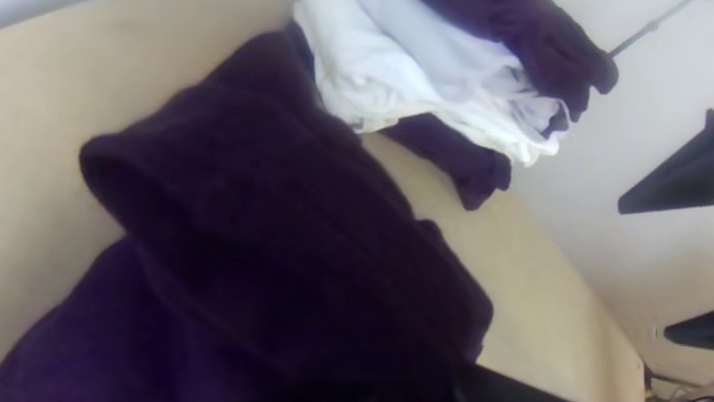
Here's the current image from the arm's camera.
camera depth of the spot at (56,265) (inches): 7.7
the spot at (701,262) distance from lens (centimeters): 153.1
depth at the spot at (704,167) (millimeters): 188
